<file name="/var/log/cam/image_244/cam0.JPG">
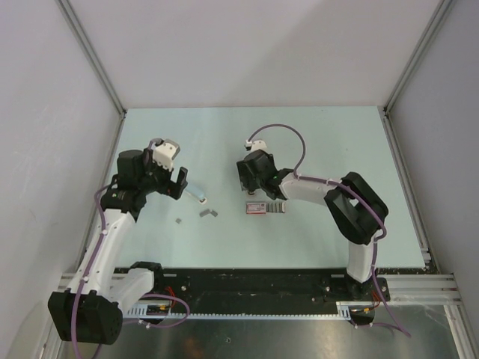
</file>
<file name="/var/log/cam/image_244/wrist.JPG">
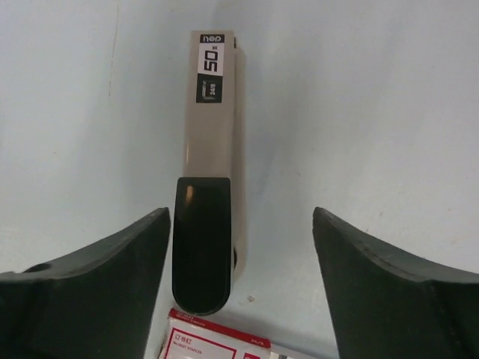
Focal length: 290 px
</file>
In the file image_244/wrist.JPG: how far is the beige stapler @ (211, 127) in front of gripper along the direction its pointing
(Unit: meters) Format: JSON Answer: {"estimate_m": 0.028}
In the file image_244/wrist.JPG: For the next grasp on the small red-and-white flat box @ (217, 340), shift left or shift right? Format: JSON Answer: {"estimate": "left"}
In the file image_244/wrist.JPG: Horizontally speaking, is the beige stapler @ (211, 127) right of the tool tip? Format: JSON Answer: {"estimate": false}
